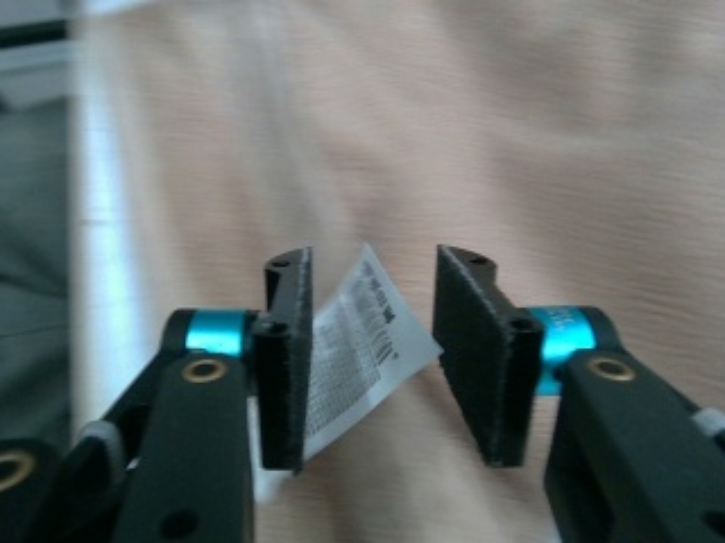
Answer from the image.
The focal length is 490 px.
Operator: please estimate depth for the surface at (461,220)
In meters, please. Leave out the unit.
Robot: 0.211
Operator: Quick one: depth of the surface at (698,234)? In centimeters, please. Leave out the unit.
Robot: 21.5
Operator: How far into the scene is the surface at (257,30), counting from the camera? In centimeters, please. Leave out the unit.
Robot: 27.3
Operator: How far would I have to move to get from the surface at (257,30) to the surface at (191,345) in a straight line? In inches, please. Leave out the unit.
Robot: 9.8
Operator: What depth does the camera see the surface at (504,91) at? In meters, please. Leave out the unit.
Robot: 0.254
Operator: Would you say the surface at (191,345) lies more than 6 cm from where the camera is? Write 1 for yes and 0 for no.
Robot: 1
